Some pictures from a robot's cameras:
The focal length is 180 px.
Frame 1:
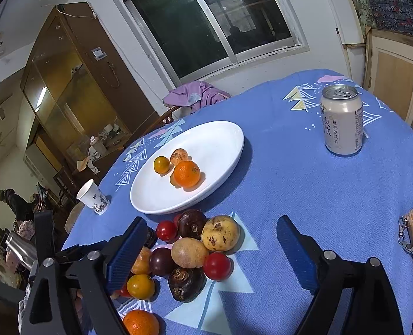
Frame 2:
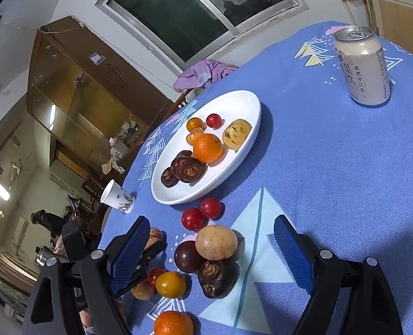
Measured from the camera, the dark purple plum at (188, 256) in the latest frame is 181 mm away.
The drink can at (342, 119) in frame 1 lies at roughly 172 mm from the camera.
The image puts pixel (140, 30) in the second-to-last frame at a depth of 1135 mm.
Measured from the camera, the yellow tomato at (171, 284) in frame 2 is 175 mm away.
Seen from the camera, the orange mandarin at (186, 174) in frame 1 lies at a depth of 289 mm.
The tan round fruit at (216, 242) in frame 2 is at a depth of 163 mm.
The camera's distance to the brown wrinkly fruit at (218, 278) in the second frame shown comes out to 150 mm.
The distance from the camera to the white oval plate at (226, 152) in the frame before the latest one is 345 mm.
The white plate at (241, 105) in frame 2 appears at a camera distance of 323 mm.
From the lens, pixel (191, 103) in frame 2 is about 613 mm away.
